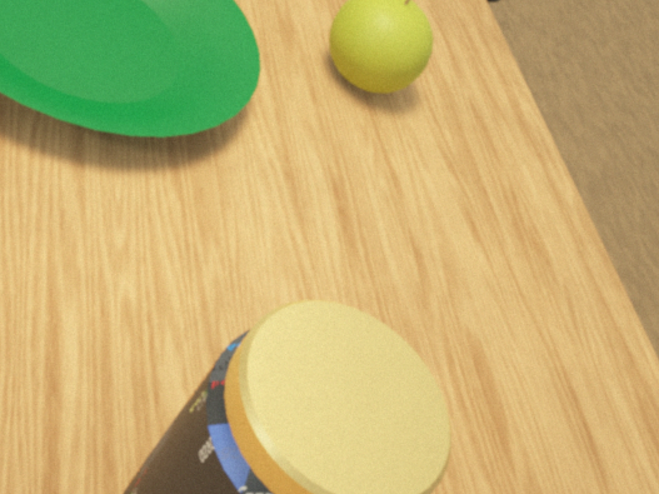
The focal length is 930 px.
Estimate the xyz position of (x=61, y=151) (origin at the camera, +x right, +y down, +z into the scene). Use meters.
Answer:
(-0.137, -0.049, 0.471)

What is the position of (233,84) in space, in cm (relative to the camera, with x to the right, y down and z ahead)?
(-5.7, -9.6, 54.4)

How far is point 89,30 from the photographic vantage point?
1.760 feet

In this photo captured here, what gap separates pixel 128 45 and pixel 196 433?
0.316 meters

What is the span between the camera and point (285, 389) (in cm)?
28.6

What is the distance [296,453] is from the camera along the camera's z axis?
27.3 cm

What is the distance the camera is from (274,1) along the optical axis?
0.663m

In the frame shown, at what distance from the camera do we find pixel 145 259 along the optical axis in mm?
453

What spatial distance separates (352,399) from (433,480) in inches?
1.38

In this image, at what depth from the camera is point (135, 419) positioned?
1.295 ft

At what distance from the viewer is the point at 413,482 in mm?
287

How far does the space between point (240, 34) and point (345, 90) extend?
0.091 meters

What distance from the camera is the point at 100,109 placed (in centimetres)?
49.2

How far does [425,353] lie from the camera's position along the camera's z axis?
1.656 feet

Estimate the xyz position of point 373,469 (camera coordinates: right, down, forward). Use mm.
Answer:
(13, 67, 282)
